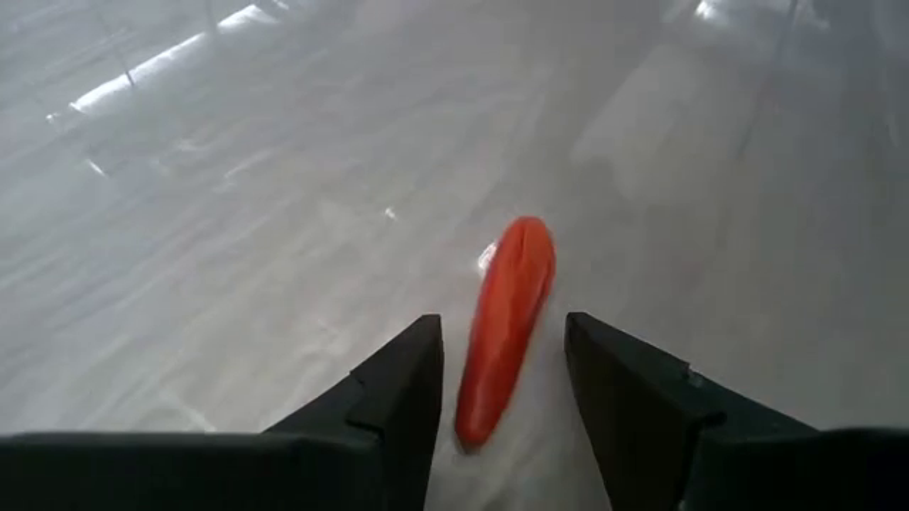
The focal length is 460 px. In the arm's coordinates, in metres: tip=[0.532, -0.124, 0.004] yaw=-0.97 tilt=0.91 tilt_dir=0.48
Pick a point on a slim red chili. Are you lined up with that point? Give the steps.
Slim red chili: at (506, 330)
Where the gripper would land if lowered vertically: (500, 340)
Gap right in the picture ≈ 0.000 m
Gap up in the picture ≈ 0.001 m
Picture right, in the arm's axes = (cos(yaw), sin(yaw)) = (cos(-0.97), sin(-0.97)) = (0.565, -0.825)
Picture up, in the arm's axes = (-sin(yaw), cos(yaw)) = (0.825, 0.565)
Move = gap right × picture right + gap up × picture up = 0.000 × (0.565, -0.825) + 0.001 × (0.825, 0.565) = (0.001, 0.001) m
New position = tip + move = (0.532, -0.124) + (0.001, 0.001) = (0.533, -0.123) m
Length of the move = √(0.001² + 0.001²) = 0.001 m
Lined up (within 0.02 m)? 0.001 < 0.02, so yes
